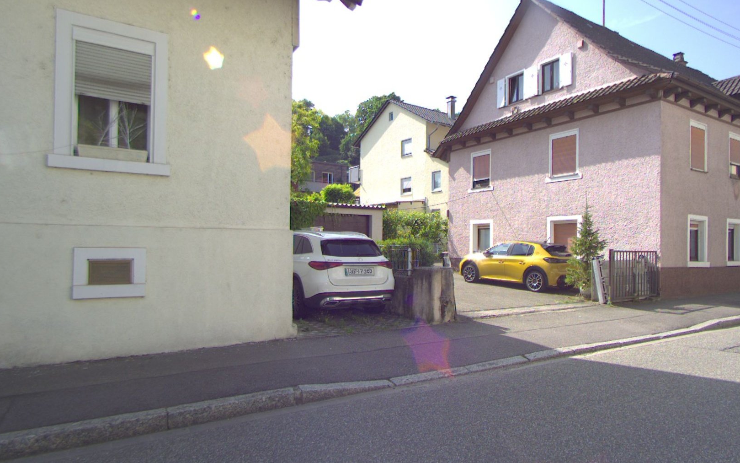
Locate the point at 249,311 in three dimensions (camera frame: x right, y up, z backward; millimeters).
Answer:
(-1750, -1115, -6529)

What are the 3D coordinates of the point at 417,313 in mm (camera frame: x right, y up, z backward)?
(896, -1491, -8498)

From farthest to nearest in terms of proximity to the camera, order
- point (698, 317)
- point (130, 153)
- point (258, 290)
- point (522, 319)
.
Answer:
point (698, 317) → point (522, 319) → point (258, 290) → point (130, 153)

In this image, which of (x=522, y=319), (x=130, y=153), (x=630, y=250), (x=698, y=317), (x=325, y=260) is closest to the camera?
(x=130, y=153)

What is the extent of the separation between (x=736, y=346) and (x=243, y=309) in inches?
301

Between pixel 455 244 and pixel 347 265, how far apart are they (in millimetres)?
11474

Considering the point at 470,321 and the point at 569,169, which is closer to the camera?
the point at 470,321

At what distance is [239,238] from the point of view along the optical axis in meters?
6.51

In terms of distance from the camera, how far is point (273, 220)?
22.3 ft

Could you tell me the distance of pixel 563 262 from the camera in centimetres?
1328

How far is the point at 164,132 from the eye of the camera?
6020 millimetres

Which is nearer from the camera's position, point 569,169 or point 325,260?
point 325,260

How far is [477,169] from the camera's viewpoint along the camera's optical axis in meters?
17.9

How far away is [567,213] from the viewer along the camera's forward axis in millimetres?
14517

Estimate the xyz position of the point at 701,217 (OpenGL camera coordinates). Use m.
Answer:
(10.07, 0.40, -13.76)

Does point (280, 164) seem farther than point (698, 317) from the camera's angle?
No

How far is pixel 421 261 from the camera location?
9.03 metres

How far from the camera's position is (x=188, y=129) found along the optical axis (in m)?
6.17

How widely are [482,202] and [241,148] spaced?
12696mm

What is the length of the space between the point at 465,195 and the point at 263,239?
13.0 metres

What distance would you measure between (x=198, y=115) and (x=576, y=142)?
39.6ft

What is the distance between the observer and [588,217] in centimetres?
1222

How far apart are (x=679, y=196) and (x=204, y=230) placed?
516 inches
